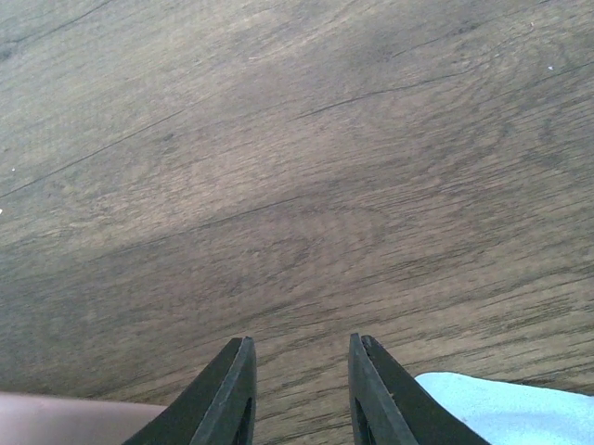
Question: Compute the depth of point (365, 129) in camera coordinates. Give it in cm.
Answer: Looking through the camera, point (365, 129) is about 17.5 centimeters away.

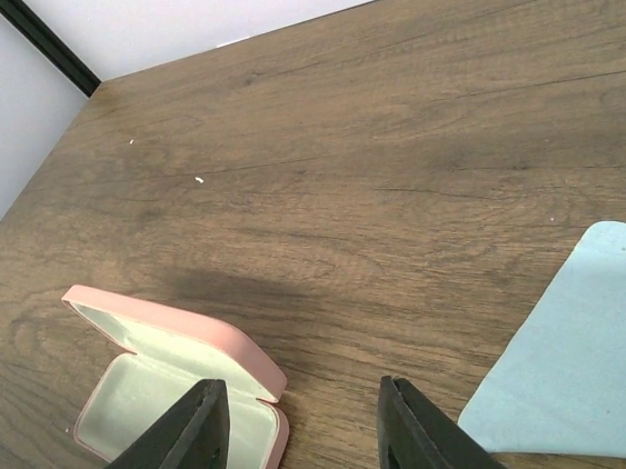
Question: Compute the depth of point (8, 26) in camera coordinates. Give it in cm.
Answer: Looking through the camera, point (8, 26) is about 67.7 centimeters away.

